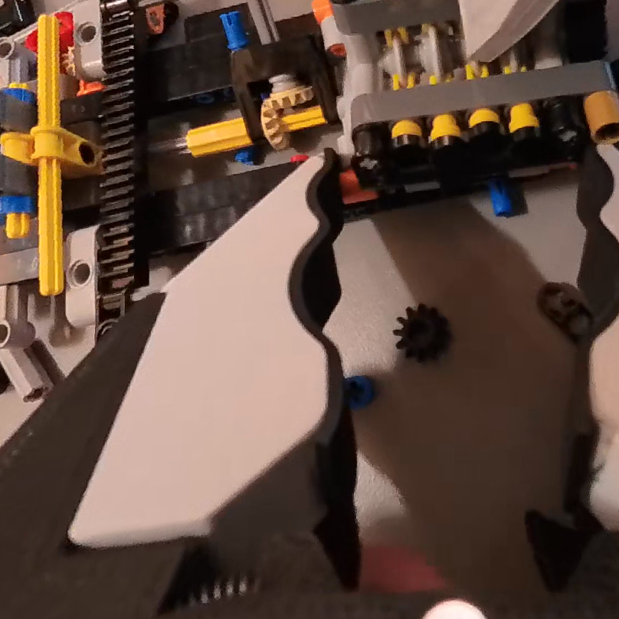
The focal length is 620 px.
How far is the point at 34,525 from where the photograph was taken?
0.243 feet

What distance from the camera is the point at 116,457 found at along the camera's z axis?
0.256 feet

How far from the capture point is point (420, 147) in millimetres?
118

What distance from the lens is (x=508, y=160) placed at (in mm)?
121

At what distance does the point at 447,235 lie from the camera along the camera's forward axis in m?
0.149

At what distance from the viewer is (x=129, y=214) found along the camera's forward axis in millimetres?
160

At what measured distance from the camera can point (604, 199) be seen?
103 millimetres
